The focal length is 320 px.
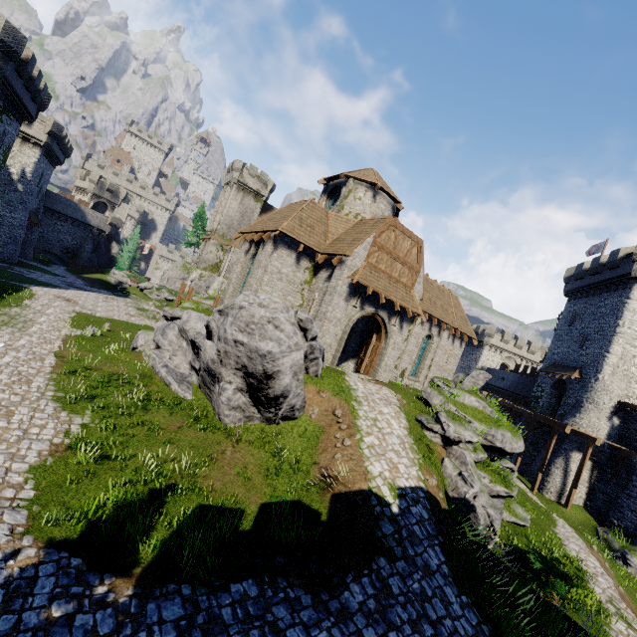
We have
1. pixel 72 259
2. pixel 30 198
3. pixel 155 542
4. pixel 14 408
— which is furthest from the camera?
pixel 72 259

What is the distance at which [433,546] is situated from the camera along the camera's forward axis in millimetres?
9188

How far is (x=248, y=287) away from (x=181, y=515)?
12.6 m

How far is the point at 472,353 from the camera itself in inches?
2240

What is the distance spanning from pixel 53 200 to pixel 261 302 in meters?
57.2

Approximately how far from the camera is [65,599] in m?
5.54

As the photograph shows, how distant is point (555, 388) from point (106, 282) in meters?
60.6

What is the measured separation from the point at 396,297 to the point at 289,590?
14.5 meters

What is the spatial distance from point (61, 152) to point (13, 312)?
36.0 meters

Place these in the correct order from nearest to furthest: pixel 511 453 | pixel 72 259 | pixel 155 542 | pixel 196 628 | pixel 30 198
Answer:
pixel 196 628
pixel 155 542
pixel 511 453
pixel 30 198
pixel 72 259

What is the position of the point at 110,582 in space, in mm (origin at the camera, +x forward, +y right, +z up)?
(6180, -4026, -5127)

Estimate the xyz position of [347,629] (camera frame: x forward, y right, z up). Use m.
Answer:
(6.53, 0.60, -6.37)

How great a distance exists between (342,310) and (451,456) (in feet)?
28.7

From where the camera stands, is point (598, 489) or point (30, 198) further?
point (30, 198)

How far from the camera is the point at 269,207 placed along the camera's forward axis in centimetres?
6291

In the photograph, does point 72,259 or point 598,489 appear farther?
point 72,259

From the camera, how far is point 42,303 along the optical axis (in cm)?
2338

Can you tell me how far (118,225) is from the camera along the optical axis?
6169cm

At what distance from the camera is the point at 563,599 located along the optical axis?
11352 mm

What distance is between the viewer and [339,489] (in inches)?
405

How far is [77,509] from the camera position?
25.0ft

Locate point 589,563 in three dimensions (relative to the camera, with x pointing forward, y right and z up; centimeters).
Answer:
(1531, 1304, -1180)

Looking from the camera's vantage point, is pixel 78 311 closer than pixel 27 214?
Yes
